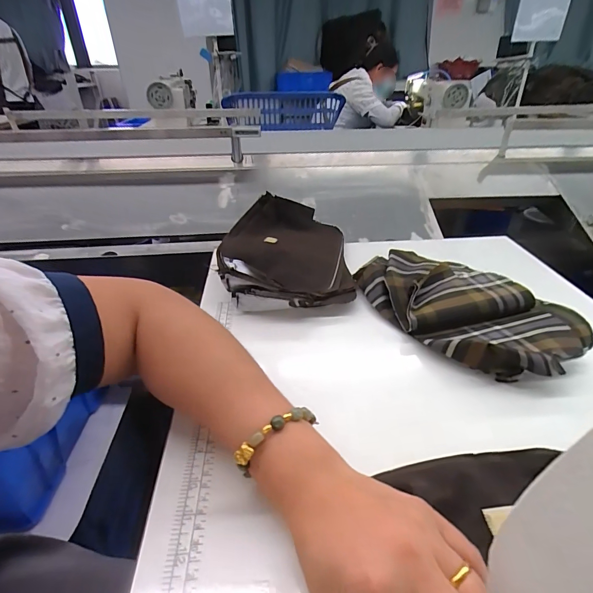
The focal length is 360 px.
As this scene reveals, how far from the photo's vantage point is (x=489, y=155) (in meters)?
0.993

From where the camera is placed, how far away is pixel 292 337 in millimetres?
440

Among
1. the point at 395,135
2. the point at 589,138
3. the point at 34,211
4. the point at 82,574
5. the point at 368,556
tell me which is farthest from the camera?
the point at 395,135

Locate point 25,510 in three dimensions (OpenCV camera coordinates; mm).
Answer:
(-405, 321, 542)

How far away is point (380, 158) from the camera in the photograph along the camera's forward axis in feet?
3.178

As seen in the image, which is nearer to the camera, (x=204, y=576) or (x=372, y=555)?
(x=372, y=555)

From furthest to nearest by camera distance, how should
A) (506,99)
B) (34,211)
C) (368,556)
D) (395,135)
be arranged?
1. (506,99)
2. (395,135)
3. (34,211)
4. (368,556)

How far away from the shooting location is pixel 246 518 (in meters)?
0.265

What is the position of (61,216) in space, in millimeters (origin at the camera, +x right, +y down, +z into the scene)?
(-524, -178, 807)

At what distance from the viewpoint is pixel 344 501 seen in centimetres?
22.7

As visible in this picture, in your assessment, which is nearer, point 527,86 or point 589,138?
point 589,138

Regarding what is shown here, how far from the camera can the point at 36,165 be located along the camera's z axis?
0.893 meters

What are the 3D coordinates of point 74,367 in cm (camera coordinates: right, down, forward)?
(-16.5, 5.3, 27.0)

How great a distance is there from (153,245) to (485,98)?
1.765 metres

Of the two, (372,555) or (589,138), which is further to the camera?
(589,138)

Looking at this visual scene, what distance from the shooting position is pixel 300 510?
23.1 centimetres

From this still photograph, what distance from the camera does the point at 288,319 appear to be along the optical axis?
0.469 m

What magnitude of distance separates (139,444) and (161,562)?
2.326 ft

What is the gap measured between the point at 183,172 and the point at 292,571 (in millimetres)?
879

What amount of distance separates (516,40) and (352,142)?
1.180 meters

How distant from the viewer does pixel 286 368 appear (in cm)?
43.9

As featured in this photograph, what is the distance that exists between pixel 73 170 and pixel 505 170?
1137 millimetres

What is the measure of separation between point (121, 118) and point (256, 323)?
1156 millimetres
